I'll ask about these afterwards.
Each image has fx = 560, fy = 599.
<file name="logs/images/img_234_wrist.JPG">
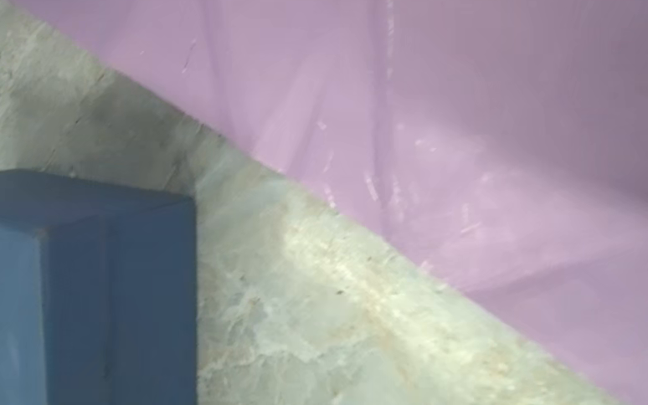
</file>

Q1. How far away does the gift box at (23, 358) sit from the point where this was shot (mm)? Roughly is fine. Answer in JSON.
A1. {"result_mm": 176}

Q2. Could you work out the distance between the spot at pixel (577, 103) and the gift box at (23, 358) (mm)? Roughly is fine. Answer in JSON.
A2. {"result_mm": 183}

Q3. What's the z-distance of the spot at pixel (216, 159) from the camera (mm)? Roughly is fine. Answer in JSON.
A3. {"result_mm": 225}

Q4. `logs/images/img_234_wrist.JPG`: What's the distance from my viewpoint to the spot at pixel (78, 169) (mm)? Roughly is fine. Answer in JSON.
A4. {"result_mm": 264}

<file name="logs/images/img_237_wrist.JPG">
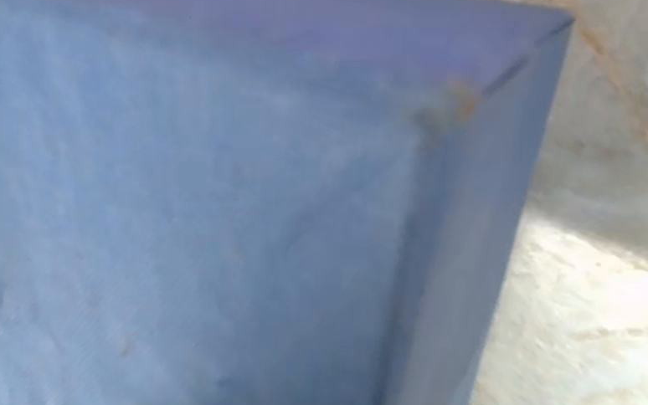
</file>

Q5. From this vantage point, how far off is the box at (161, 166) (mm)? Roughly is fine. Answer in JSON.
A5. {"result_mm": 64}

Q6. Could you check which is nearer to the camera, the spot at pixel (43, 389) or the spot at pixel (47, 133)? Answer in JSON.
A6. {"result": "spot at pixel (47, 133)"}

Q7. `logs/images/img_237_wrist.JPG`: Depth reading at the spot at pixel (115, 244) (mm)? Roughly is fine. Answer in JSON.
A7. {"result_mm": 73}

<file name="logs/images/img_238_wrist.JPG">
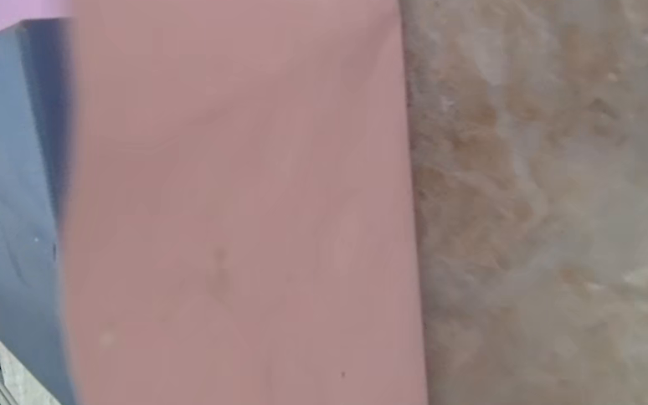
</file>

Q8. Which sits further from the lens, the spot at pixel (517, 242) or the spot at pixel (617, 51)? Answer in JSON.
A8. {"result": "spot at pixel (517, 242)"}

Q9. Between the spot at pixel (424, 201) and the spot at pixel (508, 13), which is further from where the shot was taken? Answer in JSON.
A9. {"result": "spot at pixel (424, 201)"}

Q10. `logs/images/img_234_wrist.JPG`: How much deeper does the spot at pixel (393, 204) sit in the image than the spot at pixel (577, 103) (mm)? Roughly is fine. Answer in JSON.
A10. {"result_mm": 27}

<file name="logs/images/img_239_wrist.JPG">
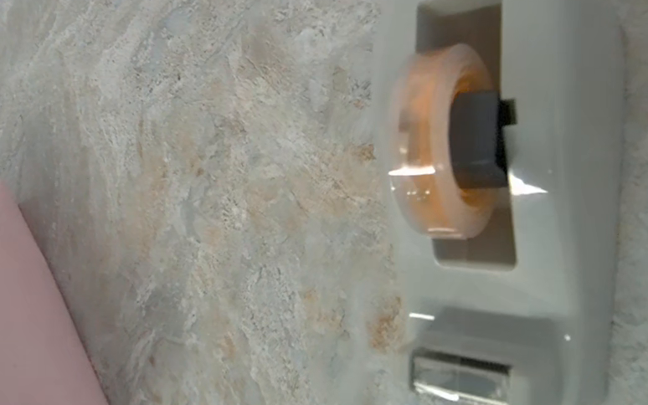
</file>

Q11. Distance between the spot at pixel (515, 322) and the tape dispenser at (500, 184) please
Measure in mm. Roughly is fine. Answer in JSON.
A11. {"result_mm": 36}

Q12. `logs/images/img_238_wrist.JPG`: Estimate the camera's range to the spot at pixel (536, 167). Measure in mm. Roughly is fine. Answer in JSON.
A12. {"result_mm": 138}

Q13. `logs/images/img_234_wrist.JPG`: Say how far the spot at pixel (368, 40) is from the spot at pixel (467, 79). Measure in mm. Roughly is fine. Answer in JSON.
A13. {"result_mm": 34}

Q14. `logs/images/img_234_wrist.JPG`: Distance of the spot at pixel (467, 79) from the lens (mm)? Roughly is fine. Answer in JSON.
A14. {"result_mm": 174}

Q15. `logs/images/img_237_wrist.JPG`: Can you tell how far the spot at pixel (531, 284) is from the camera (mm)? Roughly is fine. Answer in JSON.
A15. {"result_mm": 146}

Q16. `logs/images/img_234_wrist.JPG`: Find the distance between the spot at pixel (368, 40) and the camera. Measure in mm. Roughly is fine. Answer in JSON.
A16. {"result_mm": 186}

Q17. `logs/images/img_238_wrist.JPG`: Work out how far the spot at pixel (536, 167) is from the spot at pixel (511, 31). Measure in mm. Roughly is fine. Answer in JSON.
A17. {"result_mm": 30}

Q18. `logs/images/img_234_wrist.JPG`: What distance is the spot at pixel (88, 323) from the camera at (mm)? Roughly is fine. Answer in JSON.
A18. {"result_mm": 185}

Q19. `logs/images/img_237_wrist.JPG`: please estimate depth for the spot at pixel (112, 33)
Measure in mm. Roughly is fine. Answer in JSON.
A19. {"result_mm": 62}

